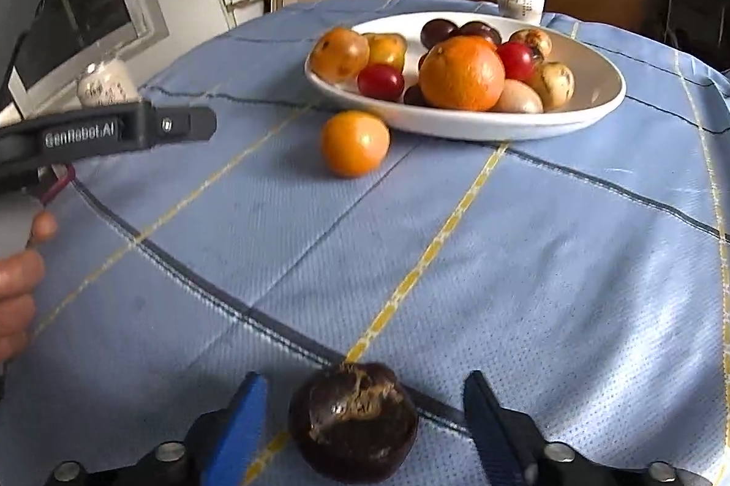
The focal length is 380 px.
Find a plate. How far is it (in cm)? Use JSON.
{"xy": [601, 87], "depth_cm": 22.5}
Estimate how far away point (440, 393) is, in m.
0.134
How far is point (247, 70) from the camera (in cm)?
37.4
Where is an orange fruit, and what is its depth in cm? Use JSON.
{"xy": [356, 139], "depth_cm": 19.1}
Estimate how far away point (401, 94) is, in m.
0.242
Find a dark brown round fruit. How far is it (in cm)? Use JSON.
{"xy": [474, 29], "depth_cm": 26.7}
